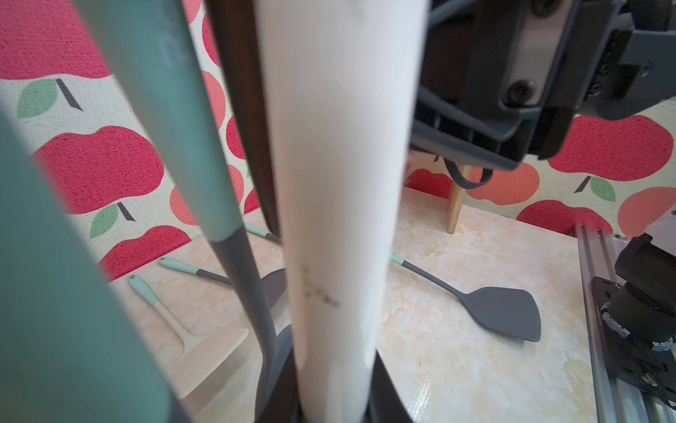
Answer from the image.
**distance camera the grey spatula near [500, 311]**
37.4 centimetres

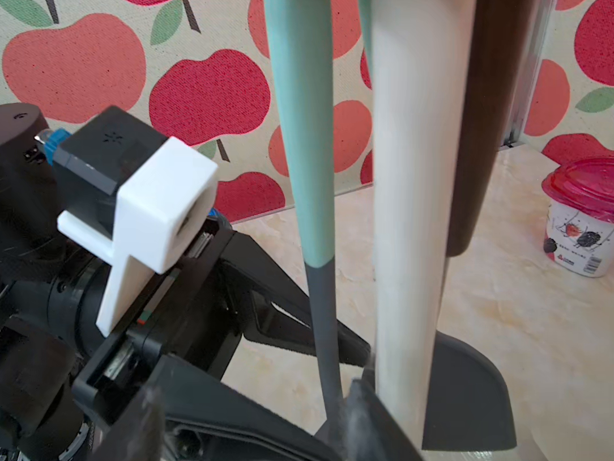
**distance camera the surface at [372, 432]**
8.7 centimetres

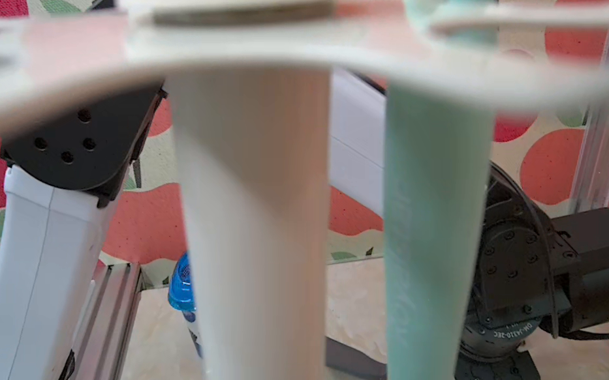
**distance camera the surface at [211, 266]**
5.7 centimetres

